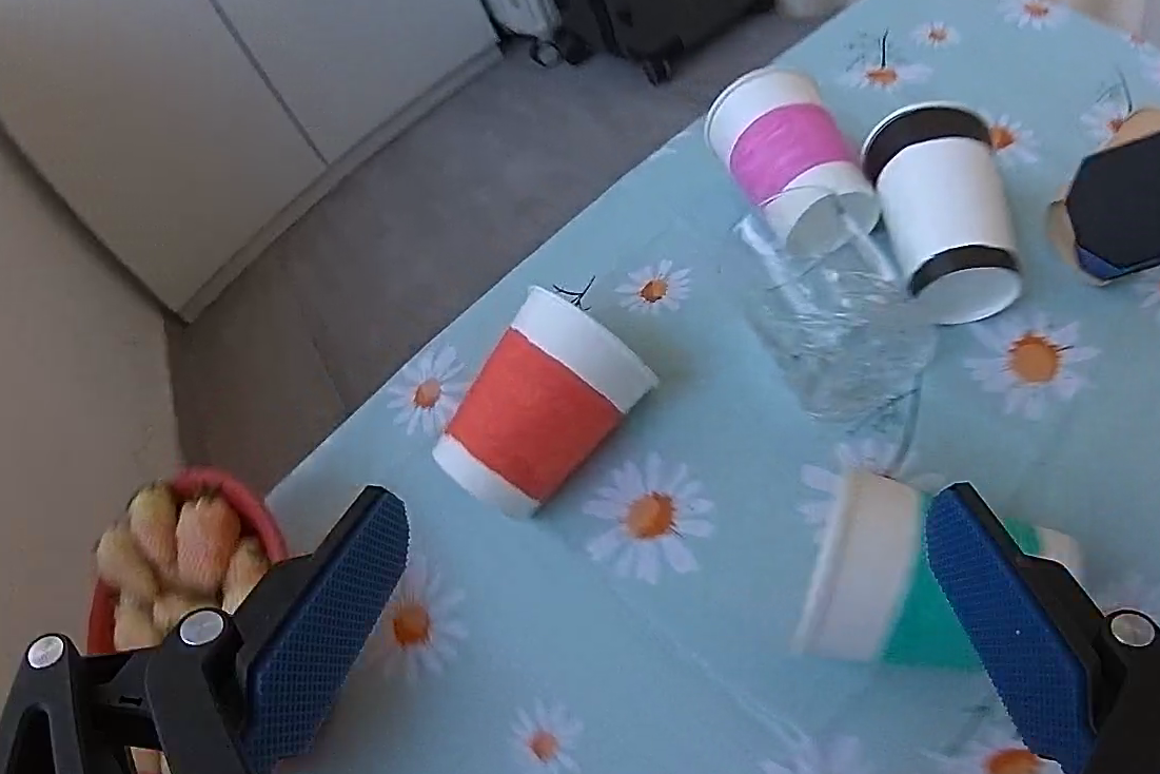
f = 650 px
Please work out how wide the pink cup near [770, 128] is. 2.4 inches
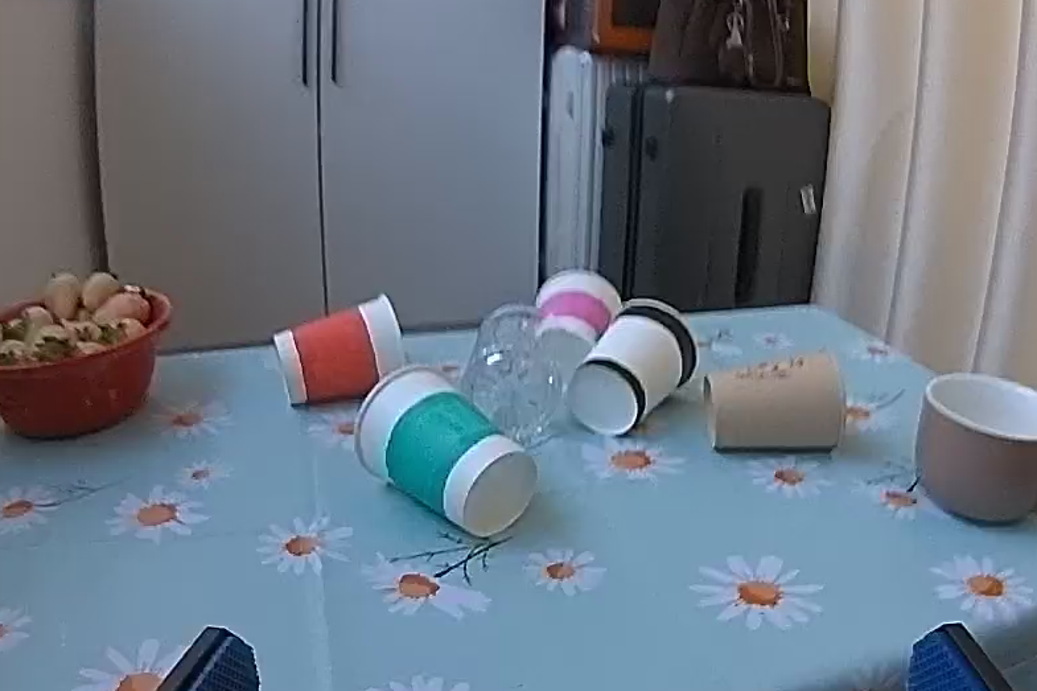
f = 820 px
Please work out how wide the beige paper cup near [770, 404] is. 2.4 inches
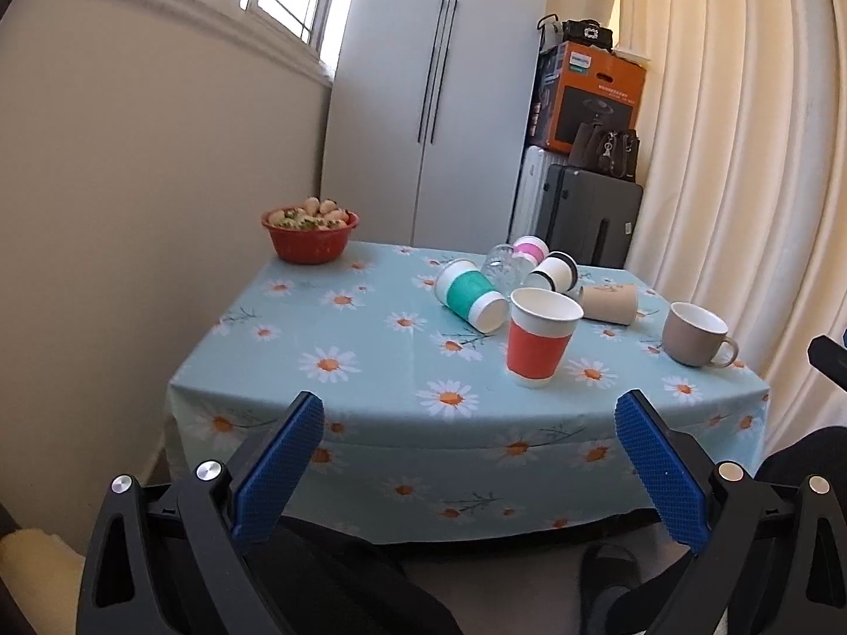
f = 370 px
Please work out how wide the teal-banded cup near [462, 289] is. 2.4 inches
